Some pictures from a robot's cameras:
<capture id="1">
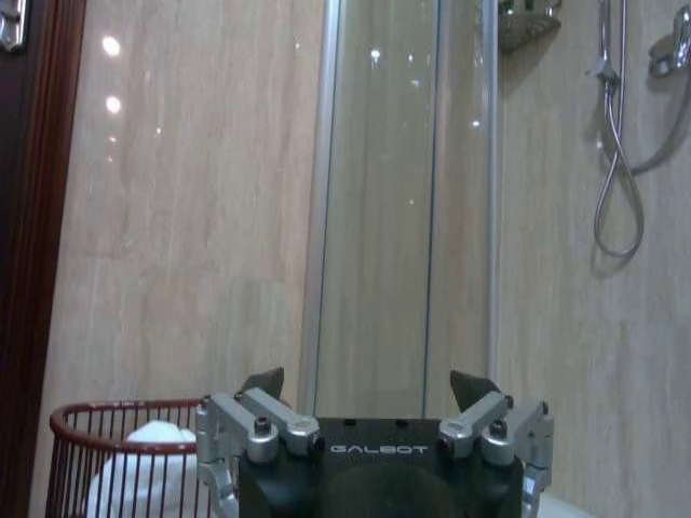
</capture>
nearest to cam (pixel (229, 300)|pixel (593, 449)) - Pixel (229, 300)
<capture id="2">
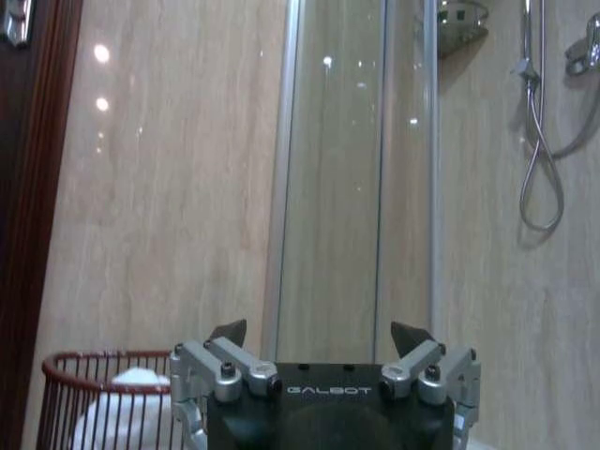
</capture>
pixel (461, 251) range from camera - 1.221 metres
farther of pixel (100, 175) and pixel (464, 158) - Pixel (464, 158)
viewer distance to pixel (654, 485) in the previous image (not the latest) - 0.906 metres
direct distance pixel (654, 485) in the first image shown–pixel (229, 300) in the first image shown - 1.118 metres
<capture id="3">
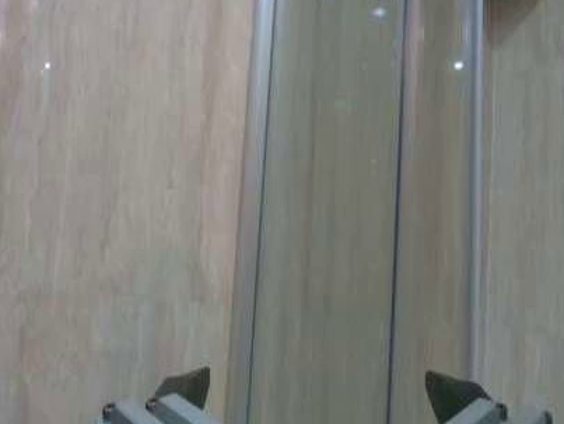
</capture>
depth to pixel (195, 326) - 0.795 metres
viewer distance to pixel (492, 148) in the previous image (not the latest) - 1.187 metres
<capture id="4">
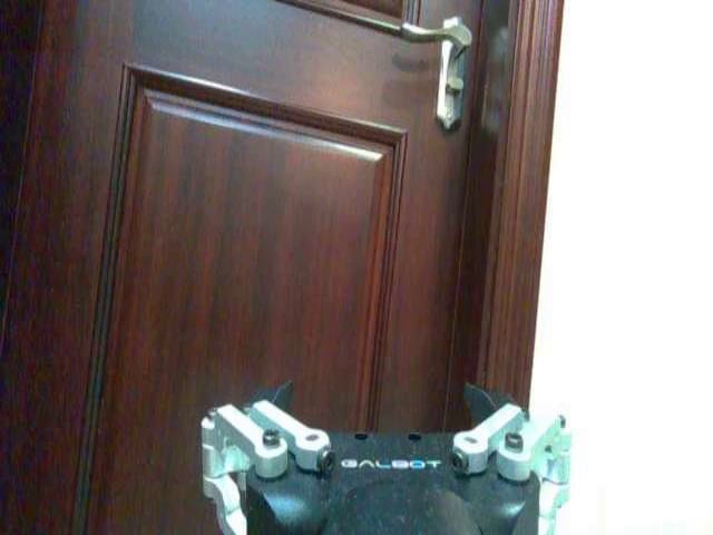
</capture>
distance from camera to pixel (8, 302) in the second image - 0.589 metres
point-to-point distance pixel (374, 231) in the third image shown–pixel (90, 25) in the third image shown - 0.513 metres
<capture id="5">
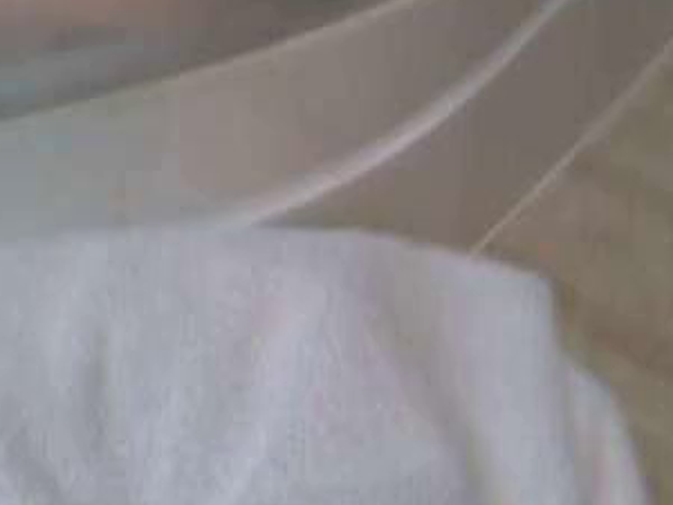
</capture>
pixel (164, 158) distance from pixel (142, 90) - 0.027 metres
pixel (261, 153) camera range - 0.370 metres
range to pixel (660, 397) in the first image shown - 0.917 metres
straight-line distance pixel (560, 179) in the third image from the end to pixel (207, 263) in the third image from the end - 0.938 metres
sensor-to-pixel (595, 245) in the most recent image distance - 0.515 metres
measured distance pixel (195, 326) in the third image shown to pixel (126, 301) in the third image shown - 0.120 metres
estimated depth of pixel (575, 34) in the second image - 1.023 metres
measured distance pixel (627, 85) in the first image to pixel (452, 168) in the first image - 0.887 metres
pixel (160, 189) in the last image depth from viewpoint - 0.351 metres
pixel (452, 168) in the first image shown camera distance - 0.573 metres
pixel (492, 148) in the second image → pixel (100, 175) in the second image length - 1.297 metres
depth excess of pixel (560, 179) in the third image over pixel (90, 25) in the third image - 0.420 metres
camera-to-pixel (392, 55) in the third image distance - 0.635 metres
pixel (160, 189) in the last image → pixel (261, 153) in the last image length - 0.053 metres
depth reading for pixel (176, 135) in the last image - 0.345 metres
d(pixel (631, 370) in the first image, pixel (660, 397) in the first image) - 0.074 metres
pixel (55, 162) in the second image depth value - 0.609 metres
